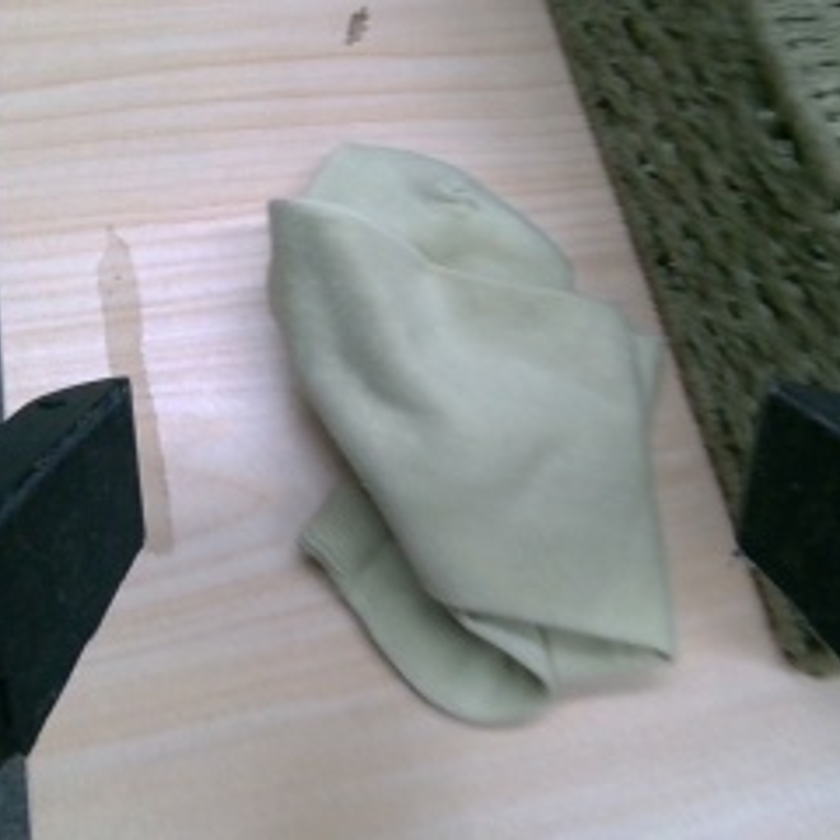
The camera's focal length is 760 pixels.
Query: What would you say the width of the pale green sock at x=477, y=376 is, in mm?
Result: Somewhere near 80 mm.
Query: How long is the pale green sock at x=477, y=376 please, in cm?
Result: Probably 14.9 cm.
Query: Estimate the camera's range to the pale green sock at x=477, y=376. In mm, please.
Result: That's 177 mm.
